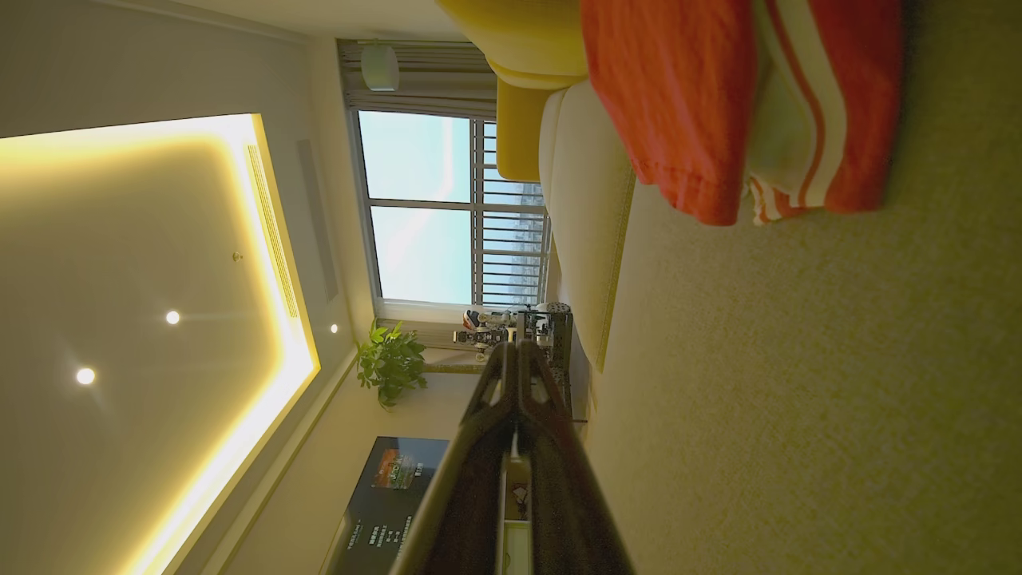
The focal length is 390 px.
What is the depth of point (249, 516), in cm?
263.4
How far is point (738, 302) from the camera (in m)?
0.20
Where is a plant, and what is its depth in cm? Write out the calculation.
Pixel: (392, 364)
Endpoints: (389, 331), (393, 405)
Span in pixels = √((393 − 389)² + (405 − 331)²) = 74 px
True span ≈ 72.0 cm
Depth = focal length × true span ÷ span in pixels = 390 × 72.0 ÷ 74 = 379.5 cm
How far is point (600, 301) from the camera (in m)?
0.70
